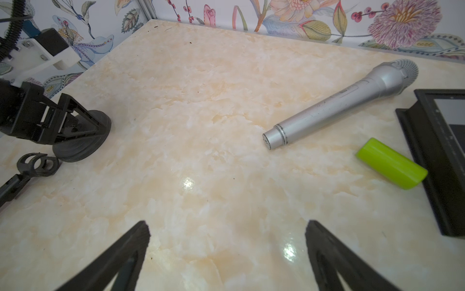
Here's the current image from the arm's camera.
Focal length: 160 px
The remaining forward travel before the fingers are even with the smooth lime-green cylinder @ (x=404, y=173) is 9 centimeters.
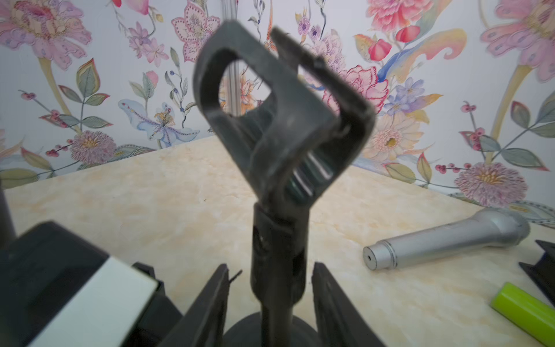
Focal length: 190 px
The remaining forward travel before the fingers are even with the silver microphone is 13 centimeters.
